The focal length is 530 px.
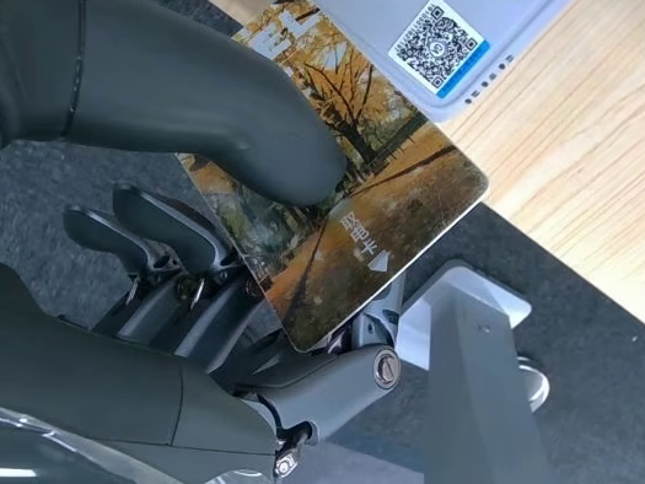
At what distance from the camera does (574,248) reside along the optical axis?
0.847 ft

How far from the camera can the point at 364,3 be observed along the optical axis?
0.159 m

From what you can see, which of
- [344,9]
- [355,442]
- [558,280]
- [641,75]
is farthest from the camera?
[355,442]

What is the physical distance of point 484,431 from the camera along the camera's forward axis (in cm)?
94.8

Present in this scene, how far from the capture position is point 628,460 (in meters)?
1.860

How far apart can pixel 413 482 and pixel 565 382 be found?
639mm

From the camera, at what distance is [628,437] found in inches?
69.84

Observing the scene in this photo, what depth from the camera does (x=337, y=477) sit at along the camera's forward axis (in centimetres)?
167.2

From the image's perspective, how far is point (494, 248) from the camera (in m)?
1.204

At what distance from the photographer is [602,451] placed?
1817 millimetres

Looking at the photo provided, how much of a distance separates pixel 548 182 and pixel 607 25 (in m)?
0.067

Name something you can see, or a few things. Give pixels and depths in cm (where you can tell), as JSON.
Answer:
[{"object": "card", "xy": [361, 215]}, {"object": "reader", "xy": [430, 14], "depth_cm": 16.1}]

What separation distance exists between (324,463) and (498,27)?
1.688 meters

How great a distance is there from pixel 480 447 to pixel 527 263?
49.0 centimetres

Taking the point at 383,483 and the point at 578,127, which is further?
the point at 383,483

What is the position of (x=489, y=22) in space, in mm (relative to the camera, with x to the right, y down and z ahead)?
(51, -67, 163)

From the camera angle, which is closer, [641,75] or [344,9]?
[344,9]

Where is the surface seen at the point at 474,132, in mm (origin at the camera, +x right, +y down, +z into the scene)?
(62, -45, 217)
